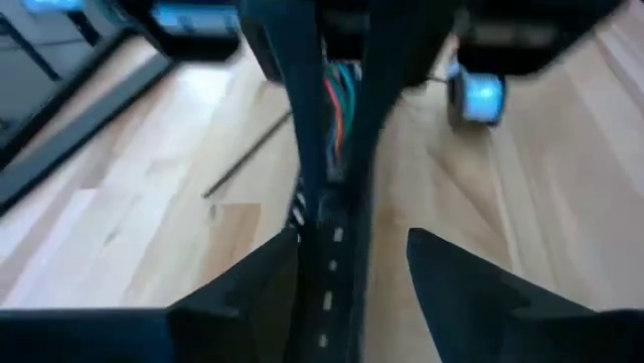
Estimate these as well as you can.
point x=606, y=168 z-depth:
24.5 centimetres
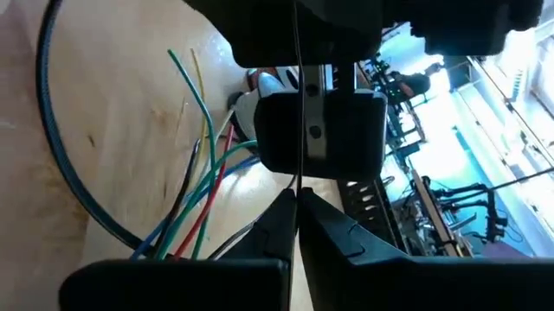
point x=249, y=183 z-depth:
20.4 centimetres
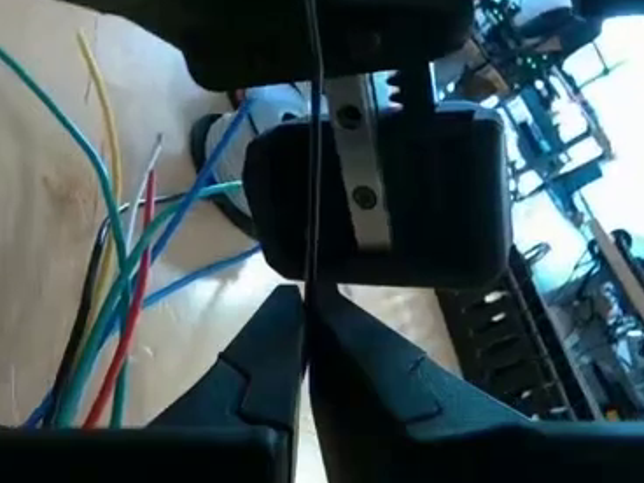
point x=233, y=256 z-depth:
21.2 centimetres
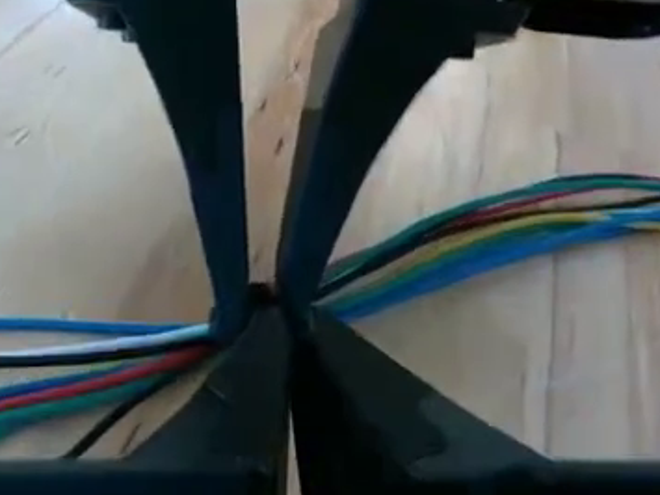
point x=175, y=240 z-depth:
16.0 centimetres
